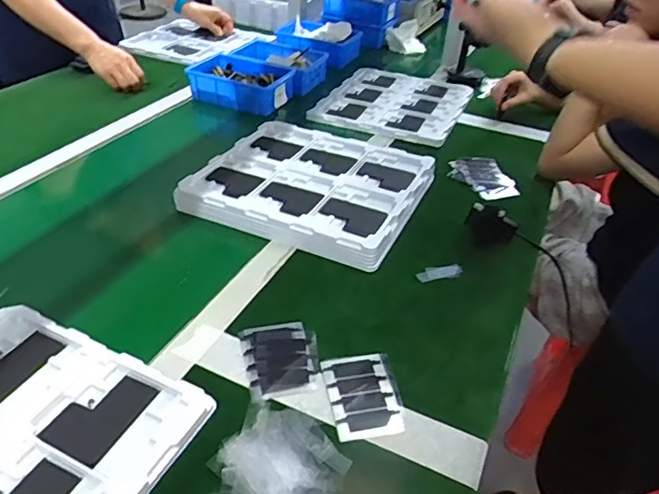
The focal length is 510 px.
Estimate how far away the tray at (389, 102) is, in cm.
110.9
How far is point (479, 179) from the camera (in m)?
0.873
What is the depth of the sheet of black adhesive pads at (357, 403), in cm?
52.7
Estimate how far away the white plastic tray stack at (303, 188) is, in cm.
80.8
